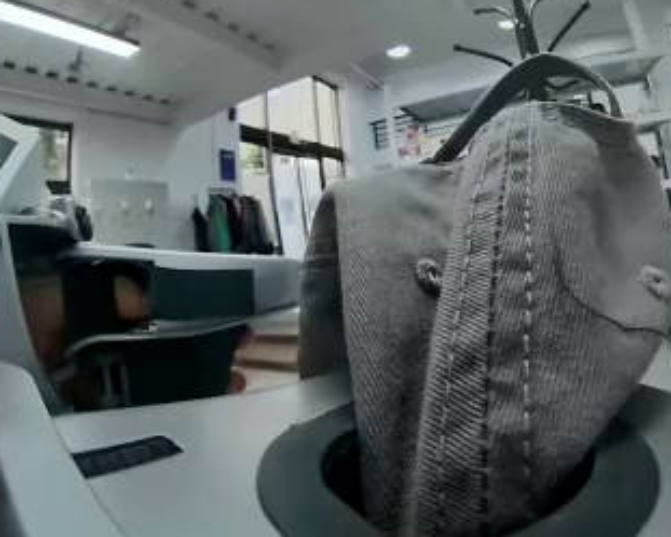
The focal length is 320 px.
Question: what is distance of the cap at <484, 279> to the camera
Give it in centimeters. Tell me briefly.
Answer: That's 6.4 cm.

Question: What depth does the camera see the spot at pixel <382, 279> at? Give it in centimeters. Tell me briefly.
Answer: 8.0 cm or so.

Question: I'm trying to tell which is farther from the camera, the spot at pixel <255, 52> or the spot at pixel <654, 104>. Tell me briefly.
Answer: The spot at pixel <255, 52>, it's more distant.

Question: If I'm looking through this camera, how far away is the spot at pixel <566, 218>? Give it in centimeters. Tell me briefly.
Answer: 5.8 cm, roughly.

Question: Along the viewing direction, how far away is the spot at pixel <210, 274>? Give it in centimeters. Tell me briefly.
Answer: Roughly 12.9 cm from the viewpoint.

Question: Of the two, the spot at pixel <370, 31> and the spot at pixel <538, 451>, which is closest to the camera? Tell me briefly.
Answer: Pretty sure it's the spot at pixel <538, 451>.

